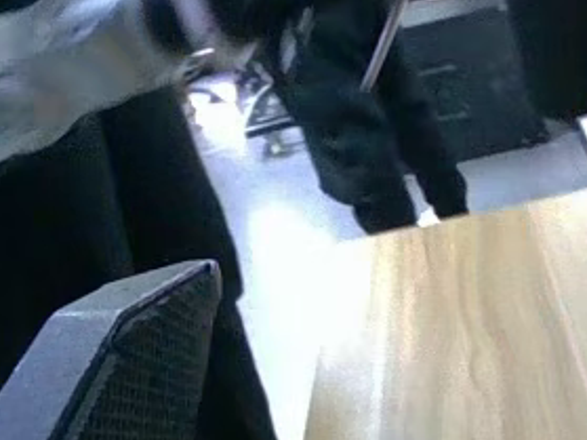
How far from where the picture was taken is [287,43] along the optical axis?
1.473 ft

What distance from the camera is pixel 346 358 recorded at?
25.00 inches

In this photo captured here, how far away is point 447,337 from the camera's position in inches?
24.17

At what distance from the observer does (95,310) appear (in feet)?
0.274

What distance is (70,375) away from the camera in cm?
7.4

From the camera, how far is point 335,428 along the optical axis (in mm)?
564

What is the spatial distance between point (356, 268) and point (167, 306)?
2.253ft

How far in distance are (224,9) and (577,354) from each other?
31.5 centimetres

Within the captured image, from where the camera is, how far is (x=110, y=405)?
0.074 metres

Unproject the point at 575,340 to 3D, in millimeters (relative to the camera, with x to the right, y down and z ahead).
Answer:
(193, 83, 553)

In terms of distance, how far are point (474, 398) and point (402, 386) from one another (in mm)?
59

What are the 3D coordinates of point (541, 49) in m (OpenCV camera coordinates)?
(0.148, -0.103, 0.484)

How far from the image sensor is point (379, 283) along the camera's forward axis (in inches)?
28.67

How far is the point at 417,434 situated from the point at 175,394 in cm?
46.2

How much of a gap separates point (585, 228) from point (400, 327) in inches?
7.36

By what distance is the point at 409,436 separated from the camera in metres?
0.528

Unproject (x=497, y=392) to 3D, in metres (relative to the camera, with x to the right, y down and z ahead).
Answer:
(0.133, 0.113, 0.534)

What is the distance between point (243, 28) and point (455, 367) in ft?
0.914
